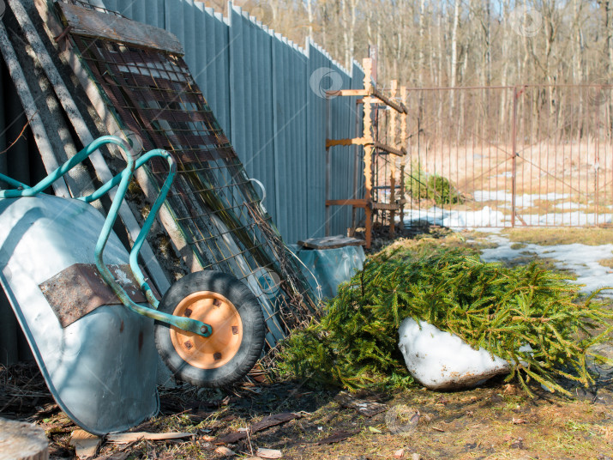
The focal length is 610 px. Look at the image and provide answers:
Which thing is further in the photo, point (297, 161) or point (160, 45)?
point (297, 161)

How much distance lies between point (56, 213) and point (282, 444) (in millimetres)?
1427

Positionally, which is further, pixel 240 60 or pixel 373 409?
pixel 240 60

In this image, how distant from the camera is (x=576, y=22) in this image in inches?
1043

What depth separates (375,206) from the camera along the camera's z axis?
915 cm

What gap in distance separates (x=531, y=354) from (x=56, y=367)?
7.63ft

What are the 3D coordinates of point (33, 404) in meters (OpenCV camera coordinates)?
(-1.29, 0.83, 2.91)

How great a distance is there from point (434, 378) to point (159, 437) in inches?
58.3

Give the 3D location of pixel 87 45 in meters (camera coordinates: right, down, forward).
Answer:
(-1.21, -1.02, 3.39)

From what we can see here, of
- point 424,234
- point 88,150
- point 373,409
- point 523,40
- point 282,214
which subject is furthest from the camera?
point 523,40

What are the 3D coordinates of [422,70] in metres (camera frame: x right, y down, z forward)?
(6.06, -8.33, 31.91)

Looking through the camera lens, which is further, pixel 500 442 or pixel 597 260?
pixel 597 260

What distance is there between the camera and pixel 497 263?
3.63 meters

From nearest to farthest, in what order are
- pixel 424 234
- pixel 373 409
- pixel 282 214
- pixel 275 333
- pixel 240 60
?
1. pixel 373 409
2. pixel 275 333
3. pixel 240 60
4. pixel 282 214
5. pixel 424 234

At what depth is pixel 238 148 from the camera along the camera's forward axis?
530 cm

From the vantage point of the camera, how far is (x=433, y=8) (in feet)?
106

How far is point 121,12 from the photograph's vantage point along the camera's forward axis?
385cm

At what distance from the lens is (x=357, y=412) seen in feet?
10.2

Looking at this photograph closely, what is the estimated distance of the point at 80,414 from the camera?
239 cm

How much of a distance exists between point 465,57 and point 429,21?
317cm

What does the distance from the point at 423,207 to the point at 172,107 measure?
11.5m

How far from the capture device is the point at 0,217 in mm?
2551

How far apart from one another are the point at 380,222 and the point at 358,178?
1.13 m
